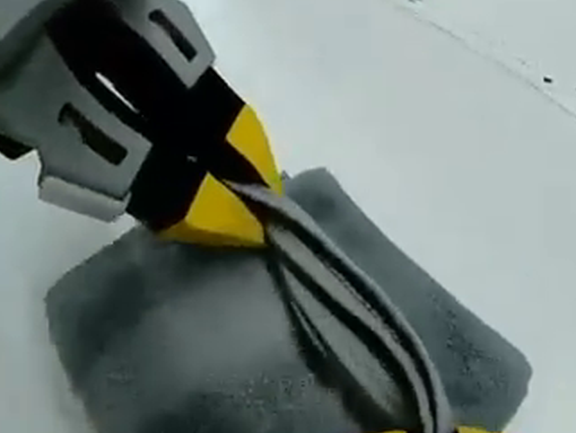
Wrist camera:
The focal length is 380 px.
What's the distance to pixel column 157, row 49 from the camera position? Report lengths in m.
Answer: 0.126 m
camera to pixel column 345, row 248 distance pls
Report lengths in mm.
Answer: 187 mm
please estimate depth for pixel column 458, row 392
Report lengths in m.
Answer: 0.137 m
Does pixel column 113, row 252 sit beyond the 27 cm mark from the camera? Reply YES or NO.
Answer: NO
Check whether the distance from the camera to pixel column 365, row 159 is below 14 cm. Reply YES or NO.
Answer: NO
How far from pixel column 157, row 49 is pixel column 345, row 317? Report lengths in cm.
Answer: 12.3 cm
